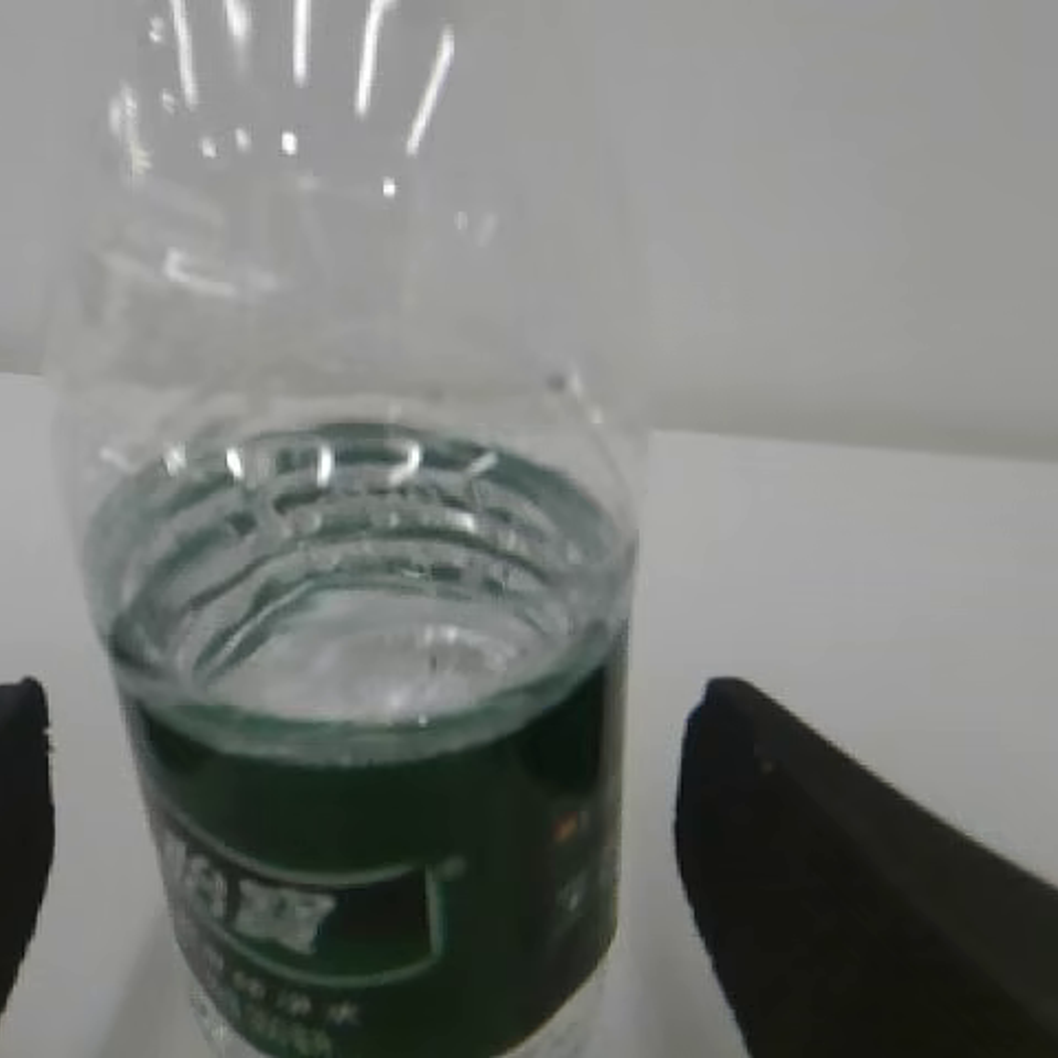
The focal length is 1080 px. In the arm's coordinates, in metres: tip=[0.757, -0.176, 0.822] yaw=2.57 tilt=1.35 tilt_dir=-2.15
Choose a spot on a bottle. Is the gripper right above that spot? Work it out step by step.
Bottle: pixel (344, 358)
Spot straight below the gripper: (352, 1023)
Offset right in the image ≈ 0.001 m
Offset up in the image ≈ 0.211 m
Image right, in the arm's axes = (cos(yaw), sin(yaw)) = (cos(2.57), sin(2.57)) = (-0.841, 0.541)
Image up, in the arm's axes = (-sin(yaw), cos(yaw)) = (-0.541, -0.841)
Move = offset right × image right + offset up × image up = 0.001 × (-0.841, 0.541) + 0.211 × (-0.541, -0.841) = (-0.115, -0.177) m
Goal = tip + move = (0.757, -0.176) + (-0.115, -0.177) = (0.642, -0.353) m
Distance to move = √((-0.115)² + (-0.177)²) = 0.211 m
Lined up (within 0.02 m)? 0.211 ≥ 0.02, so no
